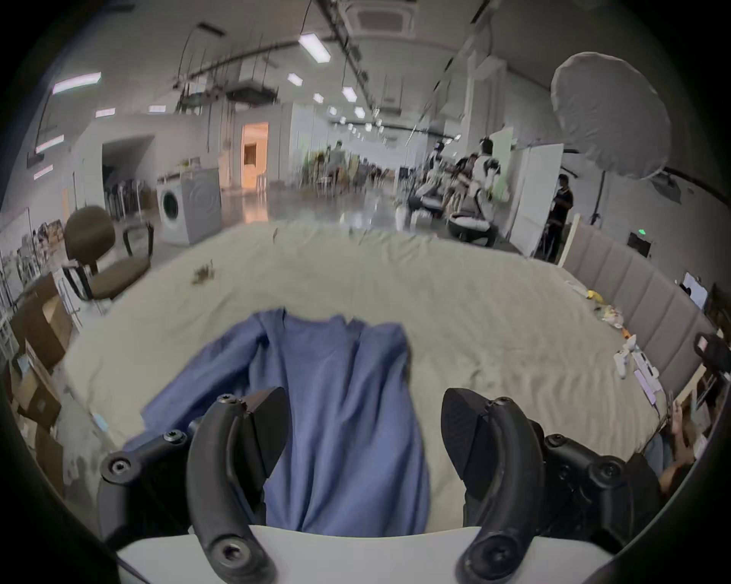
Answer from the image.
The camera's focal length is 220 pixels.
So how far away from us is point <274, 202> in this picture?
Approx. 162.8 inches.

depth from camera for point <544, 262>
Approx. 40.1 inches.

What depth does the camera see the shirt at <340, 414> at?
Approx. 9.8 inches.

